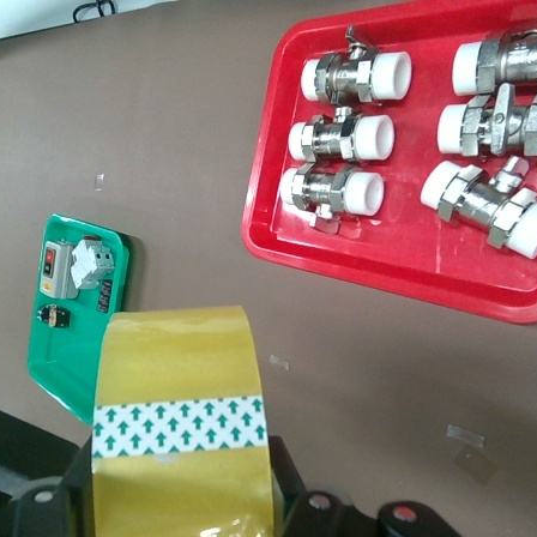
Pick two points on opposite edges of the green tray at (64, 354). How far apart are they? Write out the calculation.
True span ≈ 32.9 cm
Edge pixels: (57, 398), (90, 224)
Span in pixels = √((90 - 57)² + (398 - 224)²) = 177 px
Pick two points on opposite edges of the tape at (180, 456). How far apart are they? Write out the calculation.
True span ≈ 4.9 cm
Edge pixels: (92, 444), (266, 439)
Span in pixels = √((266 - 92)² + (444 - 439)²) = 174 px
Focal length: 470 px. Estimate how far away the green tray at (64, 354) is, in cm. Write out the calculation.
Depth = focal length × true span / span in pixels = 470 × 32.9 / 177 = 87.4 cm
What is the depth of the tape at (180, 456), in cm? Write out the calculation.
Depth = focal length × true span / span in pixels = 470 × 4.9 / 174 = 13.2 cm
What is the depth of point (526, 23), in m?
0.377
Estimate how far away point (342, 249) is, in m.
0.495
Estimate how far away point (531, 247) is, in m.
0.348
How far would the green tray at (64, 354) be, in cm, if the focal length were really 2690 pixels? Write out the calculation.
Depth = focal length × true span / span in pixels = 2690 × 32.9 / 177 = 500.0 cm
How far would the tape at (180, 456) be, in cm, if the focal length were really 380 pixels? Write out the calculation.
Depth = focal length × true span / span in pixels = 380 × 4.9 / 174 = 10.7 cm
